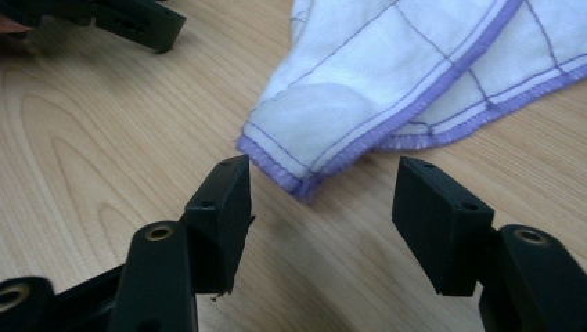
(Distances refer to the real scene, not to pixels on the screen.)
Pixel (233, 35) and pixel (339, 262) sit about 15 centimeters from each other.
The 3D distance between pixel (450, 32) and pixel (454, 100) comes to 3 centimeters.
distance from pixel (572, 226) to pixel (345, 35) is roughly 12 centimeters
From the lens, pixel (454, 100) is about 15 centimeters away.
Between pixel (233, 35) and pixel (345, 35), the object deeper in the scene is pixel (233, 35).
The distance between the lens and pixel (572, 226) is 12 centimeters.
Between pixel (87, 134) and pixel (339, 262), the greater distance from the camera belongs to pixel (87, 134).
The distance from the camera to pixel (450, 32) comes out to 13 centimeters.
